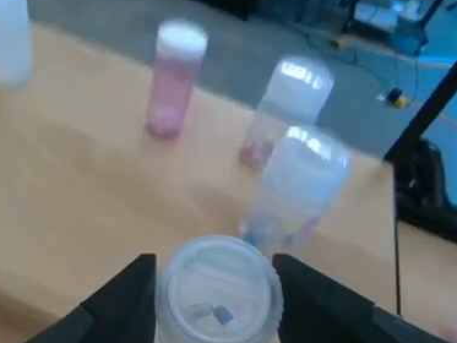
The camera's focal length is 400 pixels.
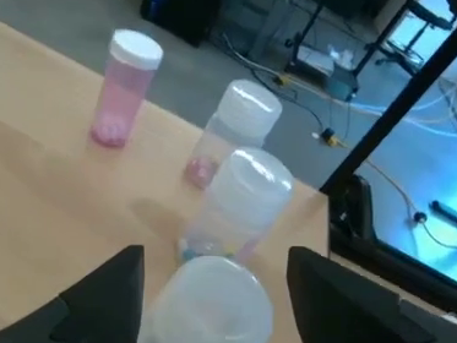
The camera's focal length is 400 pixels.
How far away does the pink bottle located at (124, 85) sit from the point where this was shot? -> 8.6 inches
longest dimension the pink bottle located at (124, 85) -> 2.6 inches
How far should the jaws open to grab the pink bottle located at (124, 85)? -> 0.9 inches
